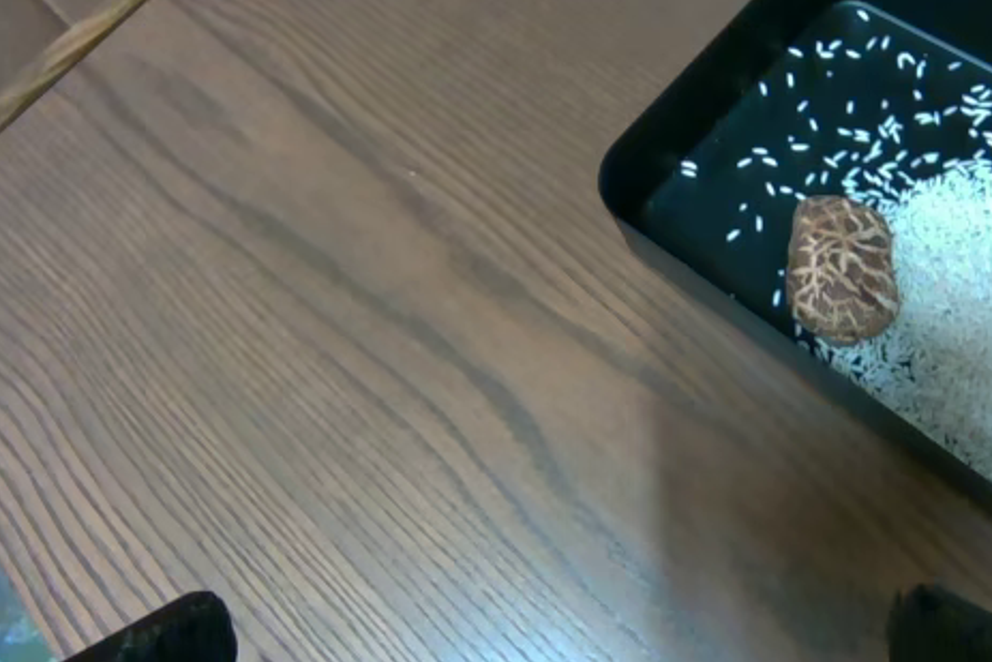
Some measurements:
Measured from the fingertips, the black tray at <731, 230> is 0.24 meters away.
